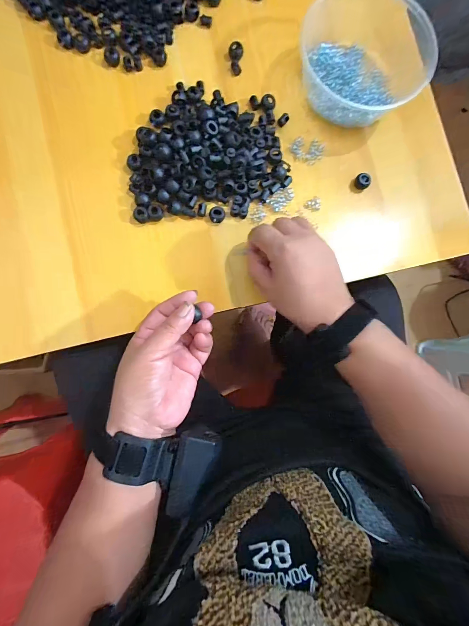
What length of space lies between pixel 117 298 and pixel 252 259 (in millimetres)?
153

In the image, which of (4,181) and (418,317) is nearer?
(4,181)

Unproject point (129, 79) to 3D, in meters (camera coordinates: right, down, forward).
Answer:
(-0.122, -0.271, 0.345)

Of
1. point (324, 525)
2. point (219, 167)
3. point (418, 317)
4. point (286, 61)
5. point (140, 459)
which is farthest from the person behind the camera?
point (418, 317)

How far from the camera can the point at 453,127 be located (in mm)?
1119

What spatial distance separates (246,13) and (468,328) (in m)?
0.927

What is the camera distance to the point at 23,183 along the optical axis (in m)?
0.331

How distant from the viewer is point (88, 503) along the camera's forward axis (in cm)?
24.5

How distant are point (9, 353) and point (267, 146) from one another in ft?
1.215

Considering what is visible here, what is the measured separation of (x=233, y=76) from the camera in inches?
13.95

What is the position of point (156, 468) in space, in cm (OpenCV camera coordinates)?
(-6.5, 13.0, 24.9)

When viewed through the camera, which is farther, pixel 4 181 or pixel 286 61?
pixel 286 61

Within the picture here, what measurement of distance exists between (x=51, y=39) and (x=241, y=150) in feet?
0.859

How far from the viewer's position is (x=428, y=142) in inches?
14.42

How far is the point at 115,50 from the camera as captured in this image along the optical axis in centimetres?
34.3

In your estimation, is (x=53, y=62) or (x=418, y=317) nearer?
(x=53, y=62)

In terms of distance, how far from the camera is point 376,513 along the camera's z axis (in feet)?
0.777

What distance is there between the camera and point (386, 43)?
1.226ft

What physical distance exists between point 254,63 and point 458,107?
115.8cm

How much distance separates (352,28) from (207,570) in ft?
1.896

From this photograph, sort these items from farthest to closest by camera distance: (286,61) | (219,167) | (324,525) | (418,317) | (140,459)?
(418,317) → (286,61) → (219,167) → (140,459) → (324,525)

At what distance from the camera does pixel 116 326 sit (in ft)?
1.057

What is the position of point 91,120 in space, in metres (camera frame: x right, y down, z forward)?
(-0.162, -0.219, 0.338)
